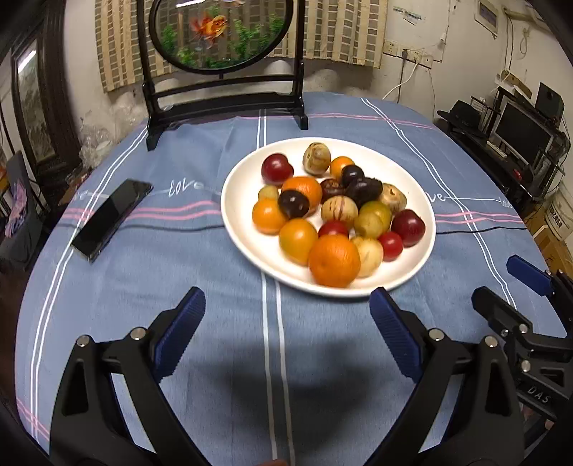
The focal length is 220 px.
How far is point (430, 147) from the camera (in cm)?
39.4
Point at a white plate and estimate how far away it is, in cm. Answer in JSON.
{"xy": [241, 186], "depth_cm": 26.7}
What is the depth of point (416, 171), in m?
0.33
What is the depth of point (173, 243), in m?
0.23
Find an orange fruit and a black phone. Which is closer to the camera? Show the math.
Orange fruit: pixel (333, 257), depth ≈ 16.4 cm
Black phone: pixel (98, 230), depth ≈ 22.8 cm
Comparison: 16.4 < 22.8
Closer to the camera: orange fruit
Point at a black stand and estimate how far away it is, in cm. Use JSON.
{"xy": [227, 104], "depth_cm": 43.0}
